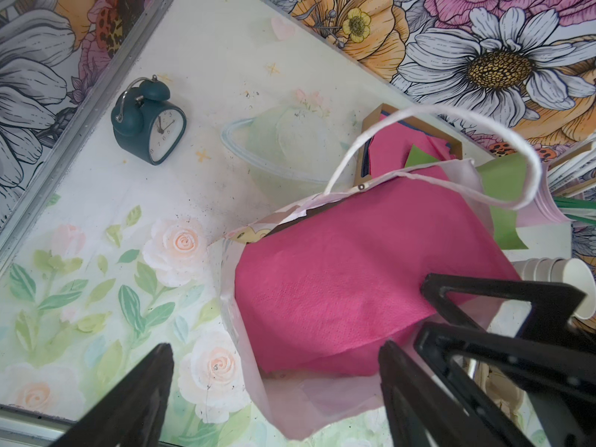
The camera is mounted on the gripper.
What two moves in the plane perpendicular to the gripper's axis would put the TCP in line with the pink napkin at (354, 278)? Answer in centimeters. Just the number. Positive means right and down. 6.0, 4.3
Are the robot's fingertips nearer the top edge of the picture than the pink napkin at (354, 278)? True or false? False.
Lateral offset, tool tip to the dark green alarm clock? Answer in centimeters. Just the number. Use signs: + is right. -15.9
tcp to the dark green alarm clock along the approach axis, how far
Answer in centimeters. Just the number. 26.0
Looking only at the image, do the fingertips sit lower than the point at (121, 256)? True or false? True.
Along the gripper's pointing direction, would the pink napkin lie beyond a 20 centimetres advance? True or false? False.
